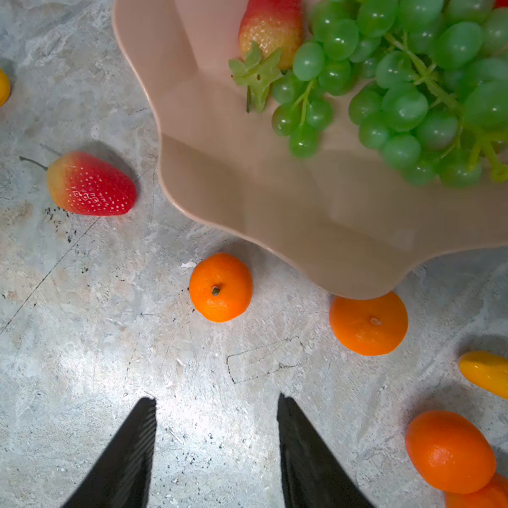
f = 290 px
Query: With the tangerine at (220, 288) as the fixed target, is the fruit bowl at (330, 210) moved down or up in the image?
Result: Down.
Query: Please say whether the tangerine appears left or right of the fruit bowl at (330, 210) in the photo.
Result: Left.
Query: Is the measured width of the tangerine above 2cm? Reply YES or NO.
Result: YES.
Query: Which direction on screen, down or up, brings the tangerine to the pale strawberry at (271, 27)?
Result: Up.
